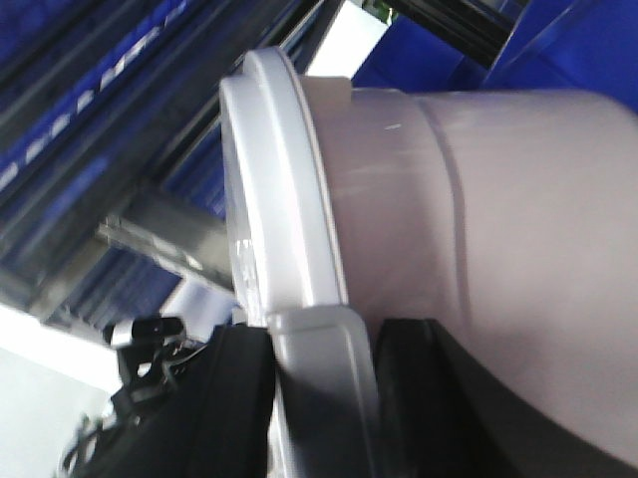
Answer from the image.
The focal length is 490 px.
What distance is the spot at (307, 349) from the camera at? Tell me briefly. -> Seen from the camera, the spot at (307, 349) lies at a depth of 10.0 cm.
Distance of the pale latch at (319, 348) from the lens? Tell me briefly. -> The pale latch at (319, 348) lies at roughly 10.0 cm from the camera.
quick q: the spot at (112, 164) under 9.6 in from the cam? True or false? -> false
